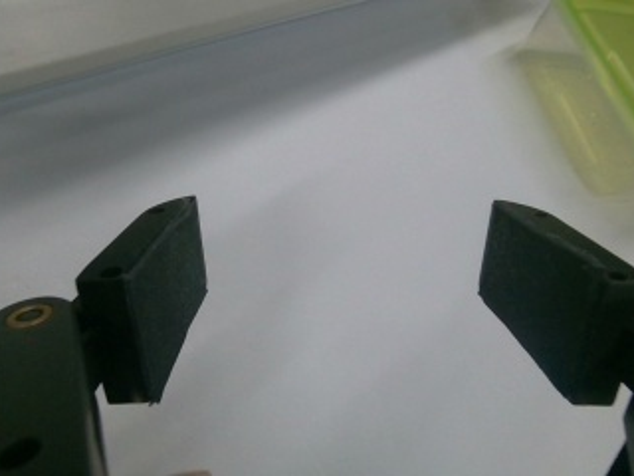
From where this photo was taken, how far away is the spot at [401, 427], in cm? around 16.6 centimetres
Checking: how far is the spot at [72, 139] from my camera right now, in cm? around 17.1 centimetres
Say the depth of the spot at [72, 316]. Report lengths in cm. around 7.0 centimetres
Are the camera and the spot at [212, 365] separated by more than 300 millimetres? no
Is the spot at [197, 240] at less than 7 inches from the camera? yes
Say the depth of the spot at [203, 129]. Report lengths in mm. around 194 millimetres
